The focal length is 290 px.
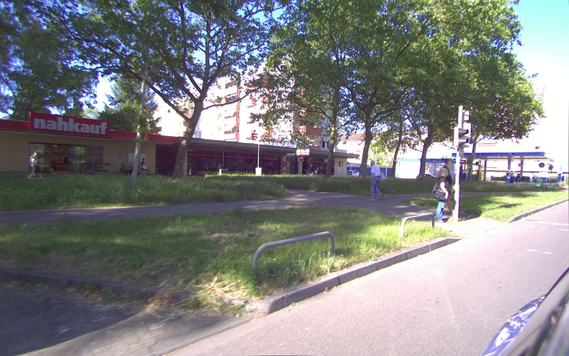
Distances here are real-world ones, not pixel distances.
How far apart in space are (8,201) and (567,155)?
92254 millimetres

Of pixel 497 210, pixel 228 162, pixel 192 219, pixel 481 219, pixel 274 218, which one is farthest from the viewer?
pixel 228 162

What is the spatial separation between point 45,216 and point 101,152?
73.4 ft

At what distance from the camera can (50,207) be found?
7.45 metres

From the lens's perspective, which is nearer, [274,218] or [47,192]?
[274,218]

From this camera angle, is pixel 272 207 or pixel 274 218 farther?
pixel 272 207

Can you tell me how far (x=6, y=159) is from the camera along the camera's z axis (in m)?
22.0

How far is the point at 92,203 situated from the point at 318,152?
119 feet

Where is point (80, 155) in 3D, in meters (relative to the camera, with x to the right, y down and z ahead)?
(-17.15, -1.62, 25.23)

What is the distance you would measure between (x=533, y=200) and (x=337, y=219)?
13.7 metres

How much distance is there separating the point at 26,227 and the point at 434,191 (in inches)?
402

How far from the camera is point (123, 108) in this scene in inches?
1889

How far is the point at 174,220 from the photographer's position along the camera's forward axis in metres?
6.55

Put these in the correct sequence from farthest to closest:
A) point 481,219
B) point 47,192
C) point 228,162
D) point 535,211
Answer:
point 228,162
point 535,211
point 481,219
point 47,192

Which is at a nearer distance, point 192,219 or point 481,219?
point 192,219

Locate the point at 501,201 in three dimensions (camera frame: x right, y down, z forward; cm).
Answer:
(1019, 120, 1359)

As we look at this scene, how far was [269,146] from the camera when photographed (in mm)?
36412

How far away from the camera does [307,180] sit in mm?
22064

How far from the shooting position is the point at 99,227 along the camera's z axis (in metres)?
5.55

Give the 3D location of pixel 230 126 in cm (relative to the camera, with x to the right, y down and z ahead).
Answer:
(-940, -878, 5538)

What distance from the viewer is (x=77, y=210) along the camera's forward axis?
748cm

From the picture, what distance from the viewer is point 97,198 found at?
860 cm

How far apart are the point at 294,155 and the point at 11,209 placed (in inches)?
1470
